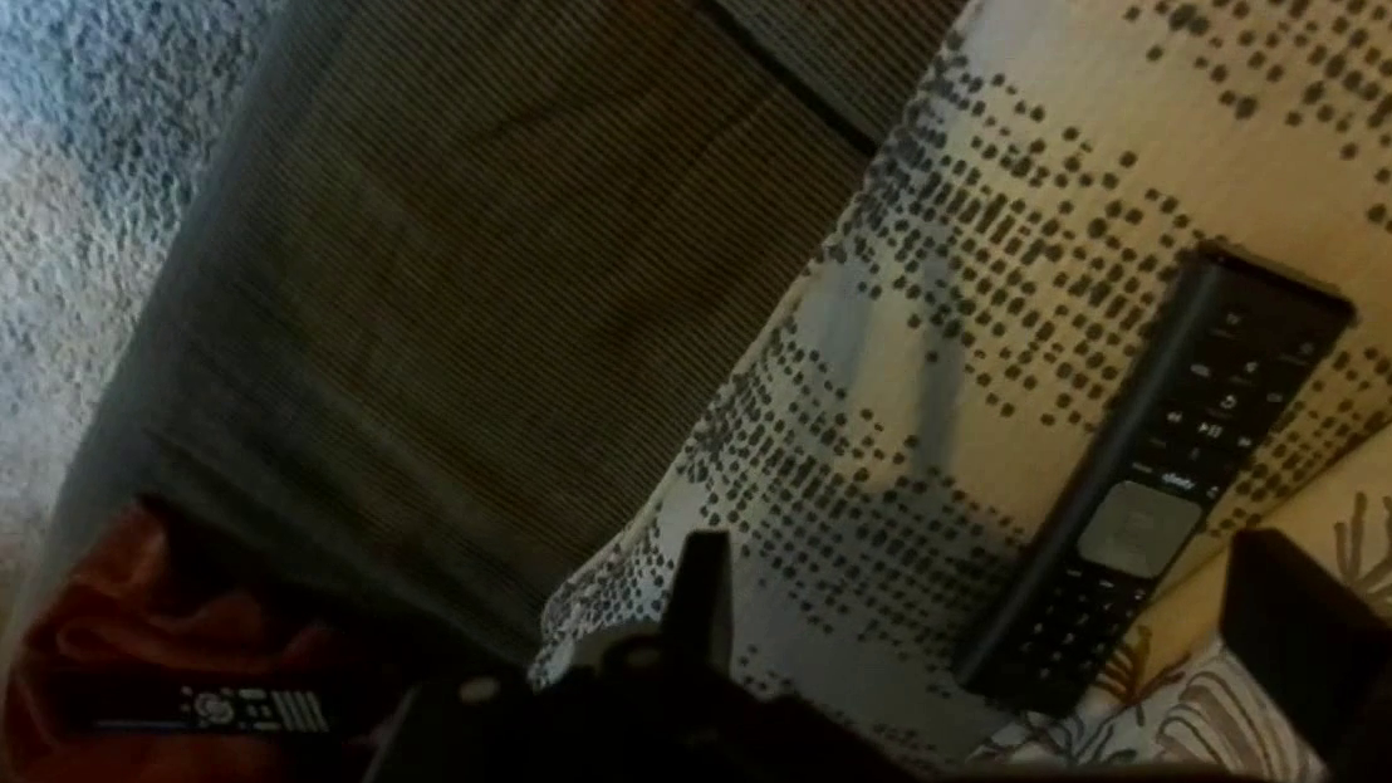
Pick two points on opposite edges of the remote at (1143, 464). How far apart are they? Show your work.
True size ≈ 18.5 cm
Edges: (980, 692), (1282, 270)
Size in the image = √((1282 - 980)² + (692 - 270)²) = 519 px
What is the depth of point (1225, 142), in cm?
29.3
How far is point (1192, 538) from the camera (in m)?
0.343
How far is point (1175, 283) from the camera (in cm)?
30.8
